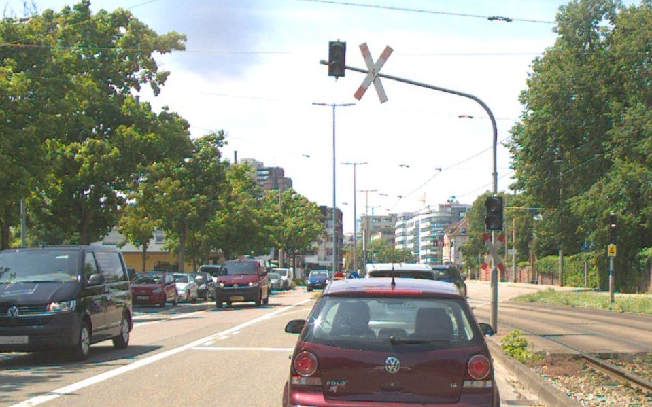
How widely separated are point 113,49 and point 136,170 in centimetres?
643

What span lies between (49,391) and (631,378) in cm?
782

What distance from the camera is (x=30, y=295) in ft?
62.5

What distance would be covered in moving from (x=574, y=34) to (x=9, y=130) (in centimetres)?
4173

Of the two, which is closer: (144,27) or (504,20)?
(504,20)

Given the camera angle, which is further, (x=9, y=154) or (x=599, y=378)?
(x=9, y=154)

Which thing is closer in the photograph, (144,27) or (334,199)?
(144,27)

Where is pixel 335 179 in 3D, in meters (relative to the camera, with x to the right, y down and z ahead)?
(0.54, -1.24, 60.59)

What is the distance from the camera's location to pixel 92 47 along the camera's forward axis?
1809 inches

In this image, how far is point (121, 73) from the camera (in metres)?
51.7

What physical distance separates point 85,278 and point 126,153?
25.8 metres

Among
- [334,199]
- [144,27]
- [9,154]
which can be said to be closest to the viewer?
[9,154]

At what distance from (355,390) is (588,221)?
58.4m

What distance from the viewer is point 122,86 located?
153 feet

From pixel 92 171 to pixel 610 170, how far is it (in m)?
31.7

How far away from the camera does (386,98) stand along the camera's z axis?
2523 centimetres

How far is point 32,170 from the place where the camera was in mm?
36446

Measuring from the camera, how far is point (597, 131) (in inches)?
2601

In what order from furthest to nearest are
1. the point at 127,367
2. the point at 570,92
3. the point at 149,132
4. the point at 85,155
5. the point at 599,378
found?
the point at 570,92
the point at 149,132
the point at 85,155
the point at 127,367
the point at 599,378

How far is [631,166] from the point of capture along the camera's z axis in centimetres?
6230

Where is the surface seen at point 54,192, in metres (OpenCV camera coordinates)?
(-10.13, -0.35, 42.22)

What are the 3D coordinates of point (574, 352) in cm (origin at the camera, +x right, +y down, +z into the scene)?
(432, 247, 1871)

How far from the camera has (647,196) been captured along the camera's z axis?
62.2m
